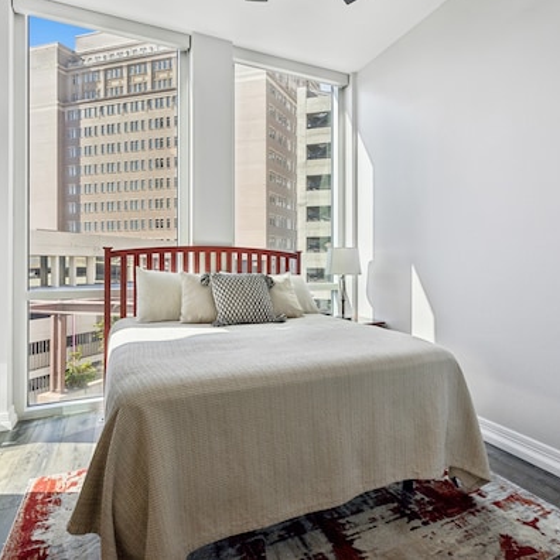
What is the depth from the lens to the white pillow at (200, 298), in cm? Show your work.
Edges: (197, 274), (197, 323)
Actual size parallel to the image plane ≈ 31.6 cm
Size in the image = 323 - 274 = 49 px
Focal length ≈ 460 px
Distance from the camera = focal length × actual size / size in the image = 460 × 31.6 / 49 = 296.7 cm
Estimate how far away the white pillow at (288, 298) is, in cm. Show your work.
Edges: (279, 274), (290, 318)
Actual size parallel to the image plane ≈ 30.7 cm
Size in the image = √((290 - 279)² + (318 - 274)²) = 45 px
Distance from the camera = focal length × actual size / size in the image = 460 × 30.7 / 45 = 313.8 cm
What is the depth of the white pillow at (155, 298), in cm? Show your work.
Edges: (158, 270), (158, 322)
Actual size parallel to the image plane ≈ 33.7 cm
Size in the image = 322 - 270 = 52 px
Distance from the camera = focal length × actual size / size in the image = 460 × 33.7 / 52 = 298.1 cm
